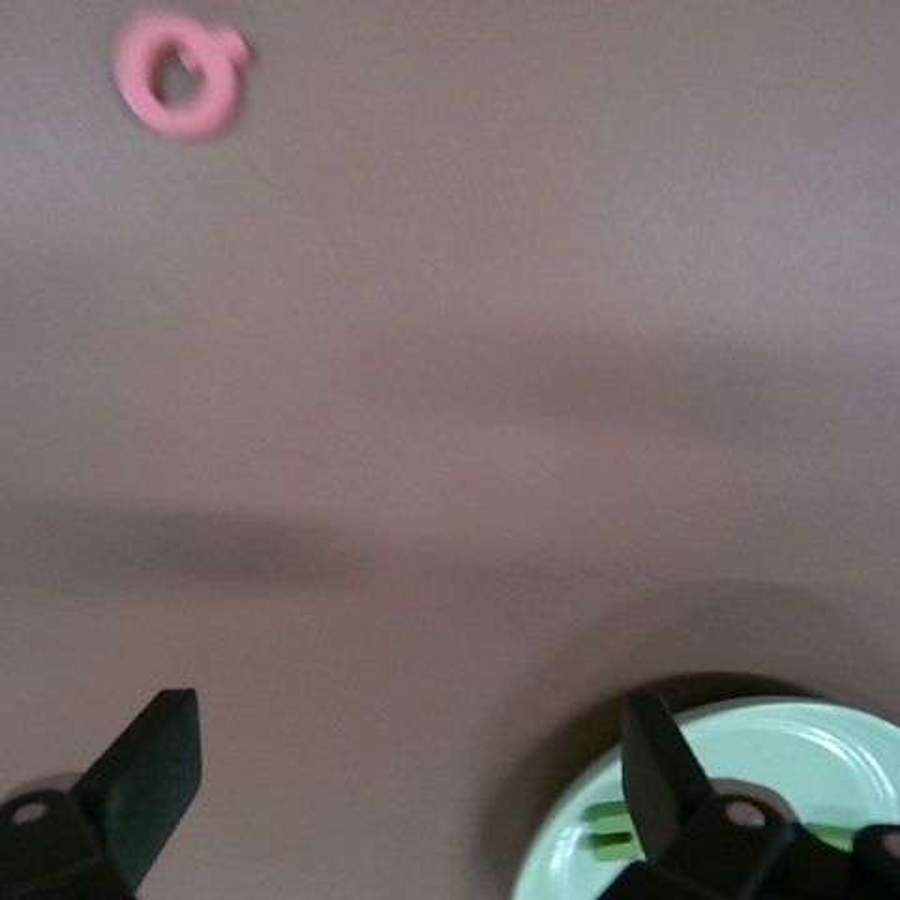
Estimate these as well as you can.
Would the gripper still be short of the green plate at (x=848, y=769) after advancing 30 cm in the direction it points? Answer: No
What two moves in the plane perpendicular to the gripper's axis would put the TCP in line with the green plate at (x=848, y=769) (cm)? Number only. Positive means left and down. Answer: (-17.8, 8.4)
